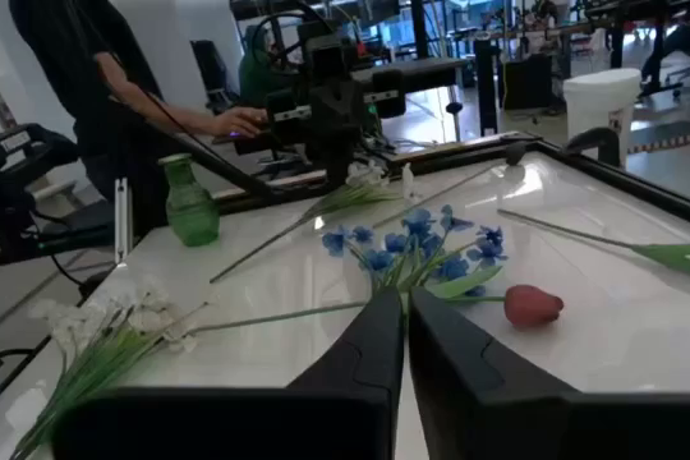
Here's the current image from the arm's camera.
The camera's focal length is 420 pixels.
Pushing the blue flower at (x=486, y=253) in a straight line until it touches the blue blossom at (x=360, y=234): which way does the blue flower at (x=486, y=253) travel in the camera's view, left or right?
Left
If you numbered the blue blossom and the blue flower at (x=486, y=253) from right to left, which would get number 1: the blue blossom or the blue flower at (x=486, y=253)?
The blue flower
